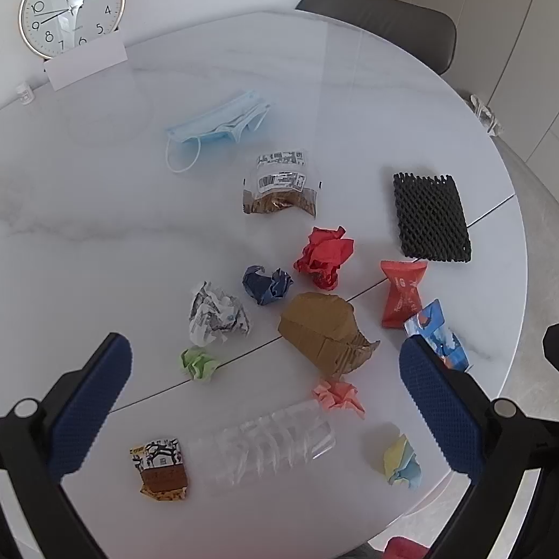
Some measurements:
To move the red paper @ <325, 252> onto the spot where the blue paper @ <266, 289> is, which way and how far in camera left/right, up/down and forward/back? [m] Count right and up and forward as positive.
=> -0.061, -0.037, 0.002
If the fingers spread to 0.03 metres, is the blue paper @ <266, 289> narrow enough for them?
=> No.
